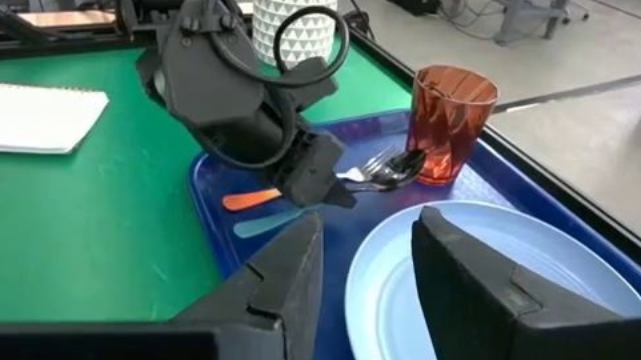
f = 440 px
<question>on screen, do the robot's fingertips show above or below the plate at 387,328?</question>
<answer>Above</answer>
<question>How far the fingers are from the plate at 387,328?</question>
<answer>Roughly 26.1 centimeters</answer>
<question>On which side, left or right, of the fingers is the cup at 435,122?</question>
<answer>Right</answer>
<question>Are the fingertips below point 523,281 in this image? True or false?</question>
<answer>False</answer>
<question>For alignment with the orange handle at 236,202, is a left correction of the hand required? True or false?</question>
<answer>True</answer>
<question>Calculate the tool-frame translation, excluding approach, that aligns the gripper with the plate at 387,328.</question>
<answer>2.9 centimeters to the right; 19.0 centimeters down</answer>
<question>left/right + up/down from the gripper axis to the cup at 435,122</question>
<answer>9.1 centimeters to the right; 6.8 centimeters down</answer>
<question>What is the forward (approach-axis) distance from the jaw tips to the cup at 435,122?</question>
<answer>Roughly 34.1 centimeters</answer>
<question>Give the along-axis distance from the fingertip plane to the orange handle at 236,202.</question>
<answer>Roughly 29.3 centimeters</answer>
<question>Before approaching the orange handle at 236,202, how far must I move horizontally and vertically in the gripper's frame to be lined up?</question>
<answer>11.1 centimeters to the left; 13.7 centimeters down</answer>
